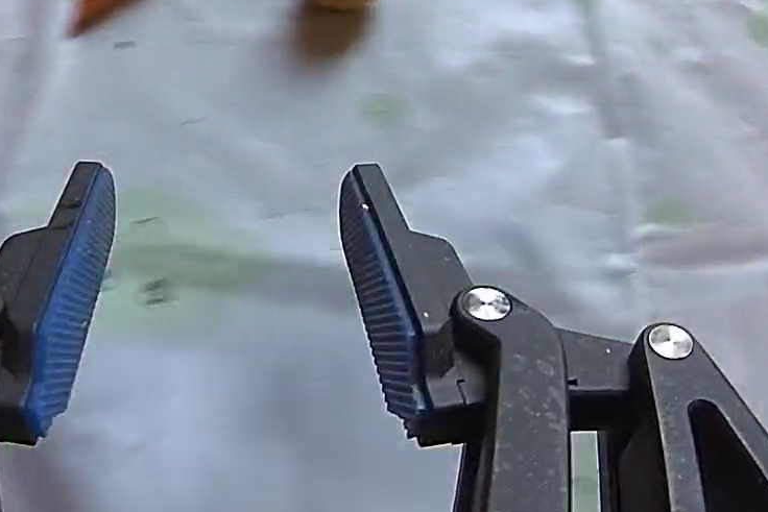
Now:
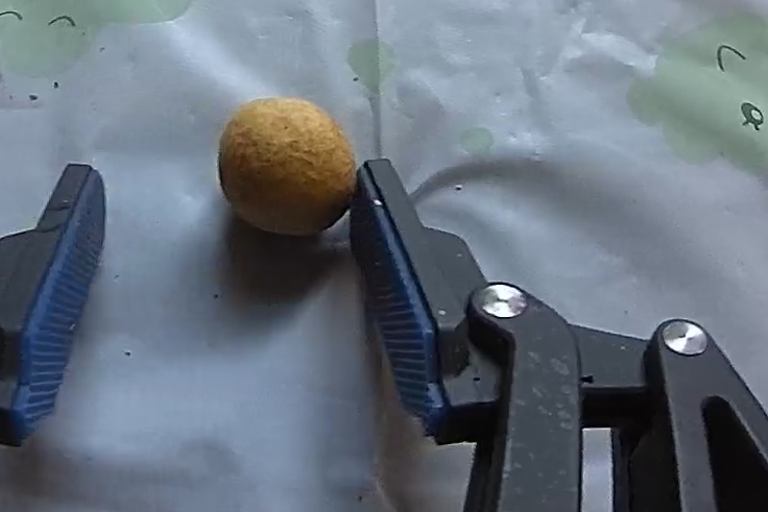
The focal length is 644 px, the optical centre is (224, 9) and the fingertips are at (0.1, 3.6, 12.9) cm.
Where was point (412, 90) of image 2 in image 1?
[613, 12]
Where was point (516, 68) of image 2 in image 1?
[677, 3]
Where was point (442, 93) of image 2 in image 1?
[632, 15]
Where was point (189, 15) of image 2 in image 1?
out of view
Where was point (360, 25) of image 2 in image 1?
out of view
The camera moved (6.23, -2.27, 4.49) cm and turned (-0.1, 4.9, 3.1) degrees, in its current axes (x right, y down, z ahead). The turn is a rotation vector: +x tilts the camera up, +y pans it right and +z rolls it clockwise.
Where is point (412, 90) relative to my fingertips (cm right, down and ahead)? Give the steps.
Same point in image 1: (613, 12)
Lens distortion: too large to triangulate
Depth ≈ 13.3 cm
Right of the camera = (x - centre x) × depth / focal length = (412 - 224) × 13.3 / 644 = 3.9 cm
Down from the camera = (y - centre y) × depth / focal length = (90 - 9) × 13.3 / 644 = 1.7 cm
Offset = (right, down, depth) - fingertips = (3.9, 1.7, 13.3) - (0.1, 3.6, 12.9) = (3.8, -1.9, 0.4) cm
Between the fingers? maybe
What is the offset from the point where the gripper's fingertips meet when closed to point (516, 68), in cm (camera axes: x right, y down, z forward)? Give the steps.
Same point in image 1: (677, 3)
Lens distortion: too large to triangulate
Depth ≈ 13.2 cm
Right of the camera ≈ 6.5 cm
Down from the camera ≈ 1.3 cm
Offset = (right, down, depth) - fingertips = (6.5, 1.3, 13.2) - (0.1, 3.6, 12.9) = (6.4, -2.3, 0.3) cm
Between the fingers? no
